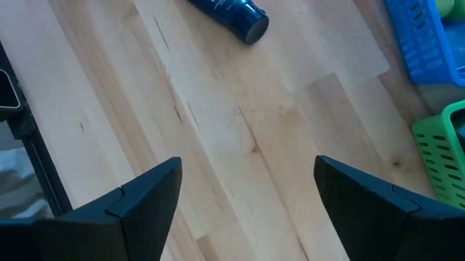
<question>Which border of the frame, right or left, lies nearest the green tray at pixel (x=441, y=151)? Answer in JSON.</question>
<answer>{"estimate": "right"}</answer>
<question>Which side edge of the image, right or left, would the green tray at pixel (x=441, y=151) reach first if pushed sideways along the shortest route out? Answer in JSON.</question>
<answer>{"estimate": "right"}</answer>
